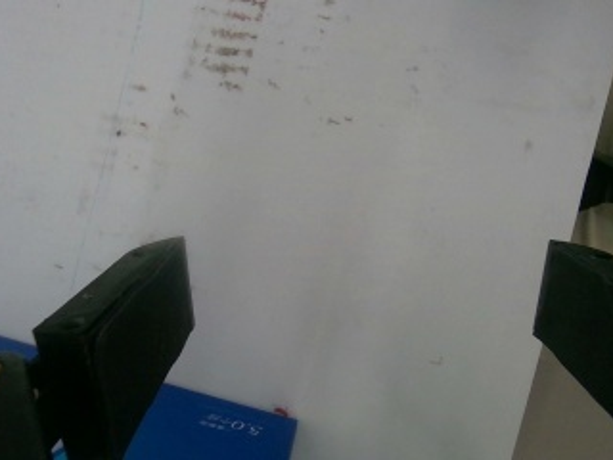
How long would a straight line from pixel [318, 114] to pixel [479, 98] be (inches)?
Approximately 4.0in.

How long would a straight line from pixel [267, 405] to pixel [251, 71] be (inches)?
Approximately 8.4in.

How long would a straight line from pixel [552, 188] to pixel [422, 430] be (inches)?
Approximately 6.8in.

